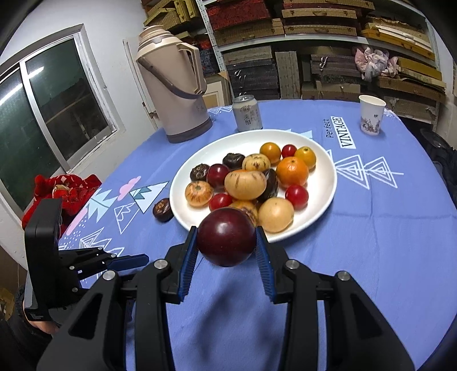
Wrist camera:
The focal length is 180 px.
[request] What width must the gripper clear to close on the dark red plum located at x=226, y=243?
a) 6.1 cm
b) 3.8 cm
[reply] b
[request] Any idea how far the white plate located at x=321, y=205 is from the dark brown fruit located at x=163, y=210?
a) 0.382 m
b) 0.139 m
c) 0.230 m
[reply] c
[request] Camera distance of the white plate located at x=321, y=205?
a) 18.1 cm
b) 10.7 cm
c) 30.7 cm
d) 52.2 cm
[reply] a
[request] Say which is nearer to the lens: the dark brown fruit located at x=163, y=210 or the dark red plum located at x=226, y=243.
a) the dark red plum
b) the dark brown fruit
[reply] a
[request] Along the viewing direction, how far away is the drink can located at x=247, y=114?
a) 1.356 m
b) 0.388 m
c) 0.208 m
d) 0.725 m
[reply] b
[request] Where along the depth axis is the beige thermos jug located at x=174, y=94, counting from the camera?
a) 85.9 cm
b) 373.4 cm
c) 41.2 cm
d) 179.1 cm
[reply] c
